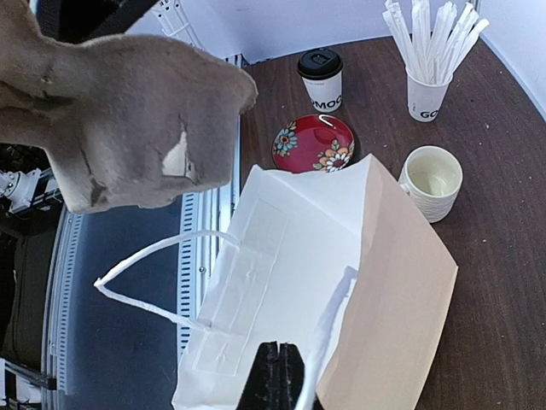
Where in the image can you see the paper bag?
(401, 282)

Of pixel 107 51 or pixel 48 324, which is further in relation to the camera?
pixel 48 324

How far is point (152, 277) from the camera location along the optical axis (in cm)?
51.5

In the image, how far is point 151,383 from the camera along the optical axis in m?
0.42

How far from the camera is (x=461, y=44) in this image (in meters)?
0.36

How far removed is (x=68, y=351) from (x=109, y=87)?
0.70m

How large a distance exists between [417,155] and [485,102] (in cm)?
29.9

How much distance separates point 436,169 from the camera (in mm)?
416

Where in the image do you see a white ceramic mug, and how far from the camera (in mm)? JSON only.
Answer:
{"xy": [431, 181], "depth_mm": 434}

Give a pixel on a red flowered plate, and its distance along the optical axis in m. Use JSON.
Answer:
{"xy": [314, 143], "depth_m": 0.549}

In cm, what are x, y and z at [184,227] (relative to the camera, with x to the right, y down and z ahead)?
(-18.1, 4.8, 54.6)

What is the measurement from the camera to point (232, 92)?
11.4cm

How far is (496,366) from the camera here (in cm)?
30.0

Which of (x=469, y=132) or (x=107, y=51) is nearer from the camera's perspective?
(x=107, y=51)

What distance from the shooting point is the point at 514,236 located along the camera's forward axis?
0.37m

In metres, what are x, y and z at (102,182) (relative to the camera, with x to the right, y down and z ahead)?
(-0.065, -0.008, 0.094)

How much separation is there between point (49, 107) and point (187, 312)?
461mm

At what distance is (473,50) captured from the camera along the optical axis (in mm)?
572

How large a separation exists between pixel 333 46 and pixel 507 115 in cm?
47.3

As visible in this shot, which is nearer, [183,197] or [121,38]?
[121,38]
